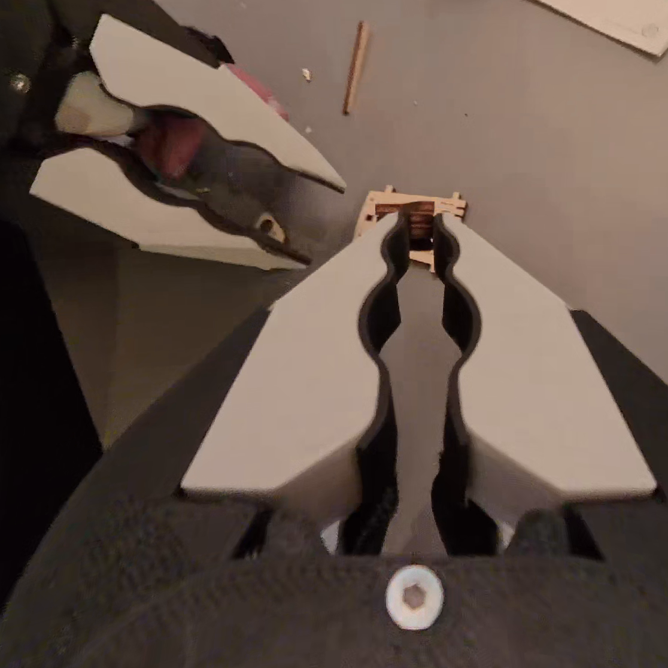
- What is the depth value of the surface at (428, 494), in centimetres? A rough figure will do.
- Roughly 19 centimetres.
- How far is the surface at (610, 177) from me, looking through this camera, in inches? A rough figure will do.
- Maybe 7 inches.
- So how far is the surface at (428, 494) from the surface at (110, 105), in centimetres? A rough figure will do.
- Roughly 20 centimetres in a straight line.
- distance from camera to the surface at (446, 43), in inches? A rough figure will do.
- Approximately 8 inches.
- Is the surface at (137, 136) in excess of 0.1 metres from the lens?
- Yep.
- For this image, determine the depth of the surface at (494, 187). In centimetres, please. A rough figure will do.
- The depth is 19 centimetres.
